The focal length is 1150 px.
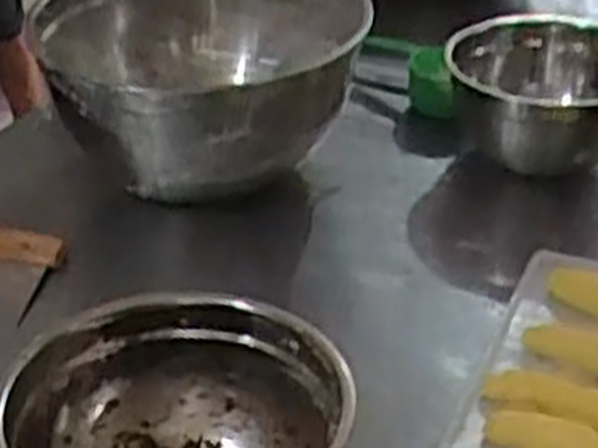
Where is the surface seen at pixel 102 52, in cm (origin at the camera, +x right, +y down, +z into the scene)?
(-17.7, -15.5, 102.6)

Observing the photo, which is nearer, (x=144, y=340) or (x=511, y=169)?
(x=144, y=340)

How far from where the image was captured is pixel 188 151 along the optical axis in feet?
3.116

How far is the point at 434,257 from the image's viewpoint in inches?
39.75

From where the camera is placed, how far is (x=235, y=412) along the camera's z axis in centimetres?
78.1

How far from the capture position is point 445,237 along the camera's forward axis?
1030 millimetres

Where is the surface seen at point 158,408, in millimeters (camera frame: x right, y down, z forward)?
(-95, 125, 774)

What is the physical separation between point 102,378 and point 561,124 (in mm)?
450

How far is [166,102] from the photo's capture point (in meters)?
0.899

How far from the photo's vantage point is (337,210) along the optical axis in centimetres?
102.4

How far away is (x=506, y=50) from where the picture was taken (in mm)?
1093

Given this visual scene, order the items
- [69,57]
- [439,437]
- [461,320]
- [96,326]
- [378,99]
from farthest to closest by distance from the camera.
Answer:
[378,99], [69,57], [461,320], [439,437], [96,326]

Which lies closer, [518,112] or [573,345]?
[573,345]

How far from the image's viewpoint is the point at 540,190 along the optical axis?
1.050m

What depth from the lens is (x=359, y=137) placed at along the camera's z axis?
1.140m

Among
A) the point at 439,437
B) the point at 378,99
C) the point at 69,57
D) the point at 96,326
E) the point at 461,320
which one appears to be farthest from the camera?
the point at 378,99

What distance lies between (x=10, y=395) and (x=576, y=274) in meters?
0.471

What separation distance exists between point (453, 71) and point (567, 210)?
0.163 meters

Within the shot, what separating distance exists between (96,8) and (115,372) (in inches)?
15.93

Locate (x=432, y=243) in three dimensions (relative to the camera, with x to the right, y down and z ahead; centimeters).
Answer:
(11.7, 1.7, 102.3)

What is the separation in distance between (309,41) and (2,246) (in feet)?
1.019

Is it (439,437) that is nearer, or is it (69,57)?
(439,437)

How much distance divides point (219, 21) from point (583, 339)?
428 mm
